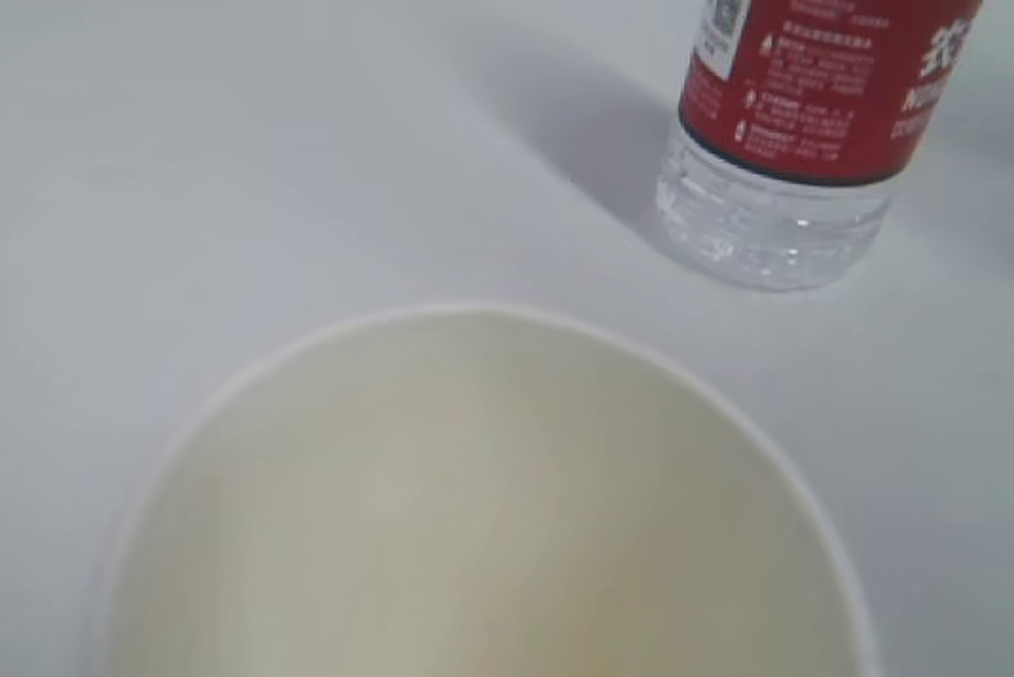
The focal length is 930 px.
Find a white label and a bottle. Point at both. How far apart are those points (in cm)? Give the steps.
White label: pixel (717, 36), depth ≈ 21.8 cm
Bottle: pixel (810, 95), depth ≈ 20.7 cm
Offset in the image plane ≈ 2.5 cm
Depth offset = 21.8 - 20.7 = 1.1 cm
Distance = √(offset in the image plane² + depth offset²) = √(2.5² + 1.1²) = 2.7 cm
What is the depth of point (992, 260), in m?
0.26
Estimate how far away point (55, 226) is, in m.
0.24
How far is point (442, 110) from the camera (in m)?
0.30
